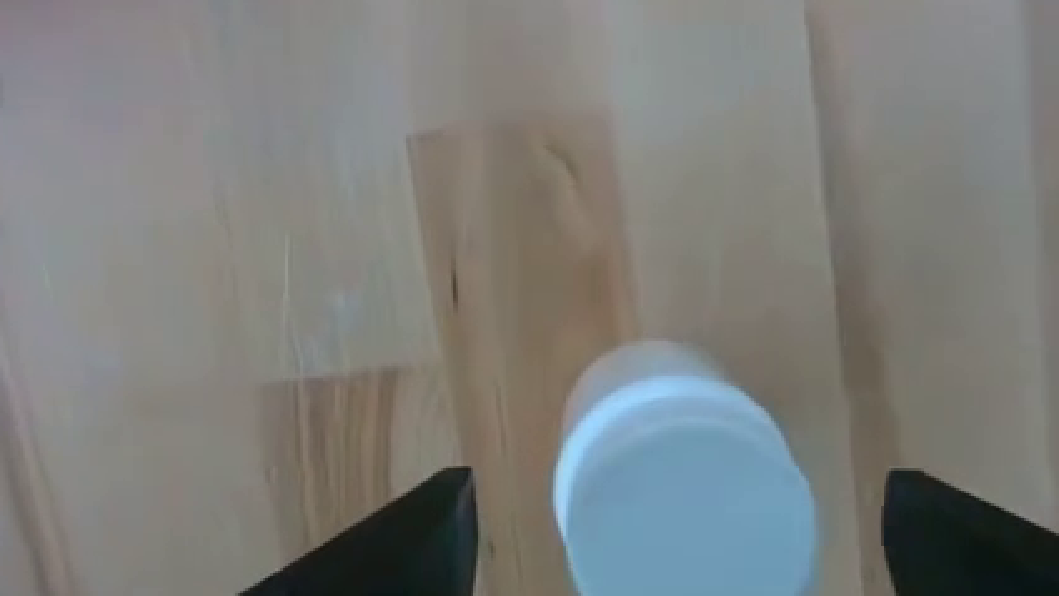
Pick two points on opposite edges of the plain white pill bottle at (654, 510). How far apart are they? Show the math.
Real span ≈ 3.4 cm
Edge pixels: (566, 555), (783, 446)
Span in pixels = √((783 - 566)² + (555 - 446)²) = 243 px
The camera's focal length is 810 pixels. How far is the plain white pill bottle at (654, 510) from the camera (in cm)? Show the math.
Distance from the camera = focal length × real span / span in pixels = 810 × 3.4 / 243 = 11.3 cm
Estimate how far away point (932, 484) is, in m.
0.101
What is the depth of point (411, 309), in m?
0.177
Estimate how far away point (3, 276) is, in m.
0.173
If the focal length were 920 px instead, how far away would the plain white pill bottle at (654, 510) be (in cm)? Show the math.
Distance from the camera = focal length × real span / span in pixels = 920 × 3.4 / 243 = 12.9 cm
